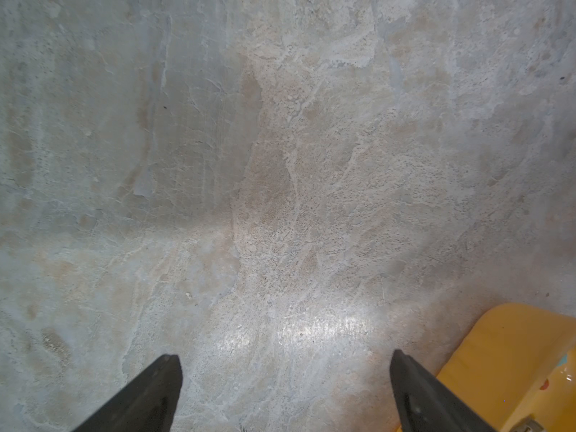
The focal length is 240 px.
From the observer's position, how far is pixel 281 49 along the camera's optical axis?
175 mm

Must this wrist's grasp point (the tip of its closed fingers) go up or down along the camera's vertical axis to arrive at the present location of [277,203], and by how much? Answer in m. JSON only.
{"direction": "up", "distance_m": 0.062}

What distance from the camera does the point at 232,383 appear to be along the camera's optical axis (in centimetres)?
18.5

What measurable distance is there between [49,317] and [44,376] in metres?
0.040

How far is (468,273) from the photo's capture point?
211 millimetres

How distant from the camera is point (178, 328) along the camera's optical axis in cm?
17.6

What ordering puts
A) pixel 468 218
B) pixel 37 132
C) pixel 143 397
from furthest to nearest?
1. pixel 468 218
2. pixel 37 132
3. pixel 143 397

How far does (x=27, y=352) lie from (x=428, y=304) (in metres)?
0.304

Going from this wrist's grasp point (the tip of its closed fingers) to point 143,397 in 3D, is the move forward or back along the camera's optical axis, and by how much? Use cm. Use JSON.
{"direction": "back", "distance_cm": 2.0}

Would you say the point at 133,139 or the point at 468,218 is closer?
the point at 133,139

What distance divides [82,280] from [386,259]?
0.225 m

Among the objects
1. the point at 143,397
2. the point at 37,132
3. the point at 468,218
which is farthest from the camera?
the point at 468,218

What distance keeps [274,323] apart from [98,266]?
0.131 metres

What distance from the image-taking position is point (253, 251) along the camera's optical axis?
181 millimetres

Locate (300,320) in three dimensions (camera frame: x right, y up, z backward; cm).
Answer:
(1.0, -7.9, -19.0)

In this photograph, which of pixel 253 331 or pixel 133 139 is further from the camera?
pixel 253 331

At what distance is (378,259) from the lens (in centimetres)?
19.7

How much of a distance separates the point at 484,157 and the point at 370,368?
193mm

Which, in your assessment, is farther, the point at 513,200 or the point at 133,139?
the point at 513,200

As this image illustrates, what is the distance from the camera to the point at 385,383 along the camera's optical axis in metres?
0.206

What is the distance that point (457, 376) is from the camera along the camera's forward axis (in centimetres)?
19.2

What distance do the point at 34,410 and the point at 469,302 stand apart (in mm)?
348

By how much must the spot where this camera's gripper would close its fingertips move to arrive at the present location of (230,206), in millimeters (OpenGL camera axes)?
(-42, 59, -83)

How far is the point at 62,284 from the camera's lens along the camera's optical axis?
0.164 meters

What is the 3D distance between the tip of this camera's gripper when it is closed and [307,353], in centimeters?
11.3

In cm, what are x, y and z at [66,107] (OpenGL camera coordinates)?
(-14.2, 6.6, -15.8)

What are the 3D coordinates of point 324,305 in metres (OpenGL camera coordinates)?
(0.029, -0.067, -0.193)
